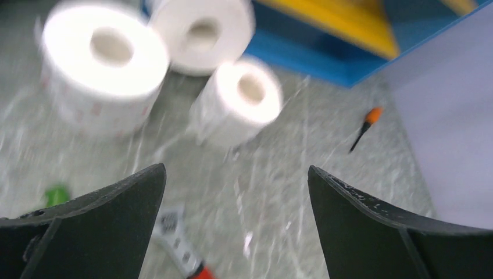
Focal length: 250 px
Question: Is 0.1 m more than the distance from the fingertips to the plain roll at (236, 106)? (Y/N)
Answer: N.

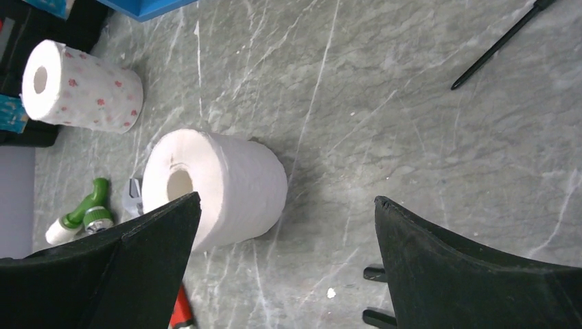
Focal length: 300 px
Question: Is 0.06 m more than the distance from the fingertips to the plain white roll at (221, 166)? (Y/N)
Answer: N.

